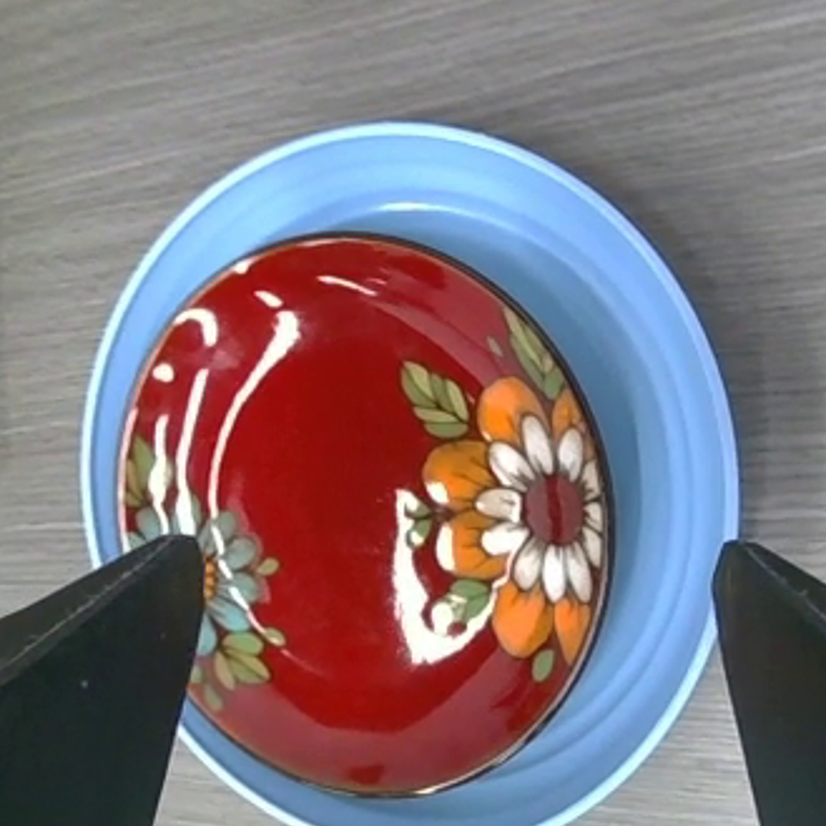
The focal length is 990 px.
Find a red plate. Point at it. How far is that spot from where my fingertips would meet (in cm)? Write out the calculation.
Where the fingertips would meet: at (452, 559), depth ≈ 14.9 cm
Red plate: at (342, 518), depth ≈ 27.9 cm
Forward = object depth - fingertip depth = 27.9 - 14.9 = 13.0 cm
Right of the fingertips ≈ -3.4 cm
Down from the fingertips ≈ 0.4 cm
Straight-line distance = √(forward² + right² + down²) = √(13.0² + (-3.4)² + 0.4²) = 13.4 cm
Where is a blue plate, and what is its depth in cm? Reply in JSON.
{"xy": [656, 418], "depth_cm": 23.8}
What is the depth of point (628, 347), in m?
0.240
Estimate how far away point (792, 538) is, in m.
0.248
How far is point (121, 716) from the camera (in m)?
0.115
